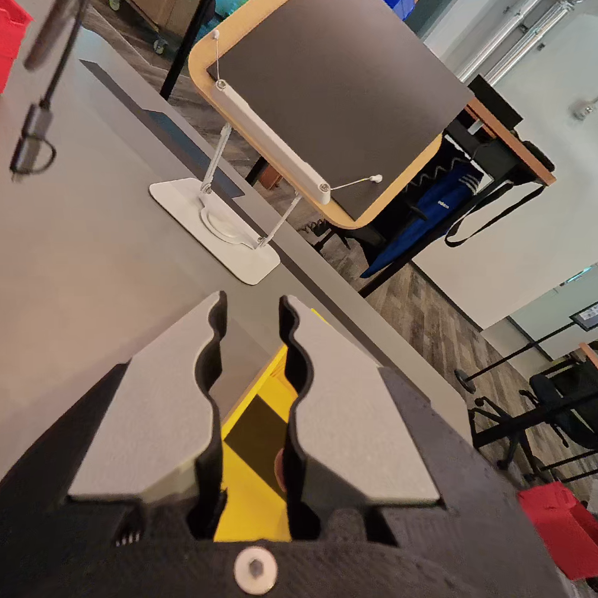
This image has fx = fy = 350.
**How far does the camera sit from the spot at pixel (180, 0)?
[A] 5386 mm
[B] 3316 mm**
[B]

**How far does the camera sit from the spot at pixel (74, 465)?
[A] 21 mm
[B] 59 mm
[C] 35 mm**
[B]

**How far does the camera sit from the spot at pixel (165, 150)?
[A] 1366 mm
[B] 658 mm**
[B]

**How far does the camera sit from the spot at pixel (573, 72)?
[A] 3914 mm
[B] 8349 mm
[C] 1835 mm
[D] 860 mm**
[A]

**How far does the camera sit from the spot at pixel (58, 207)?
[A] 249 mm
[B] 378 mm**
[B]

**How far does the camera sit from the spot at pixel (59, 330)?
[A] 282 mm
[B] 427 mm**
[A]

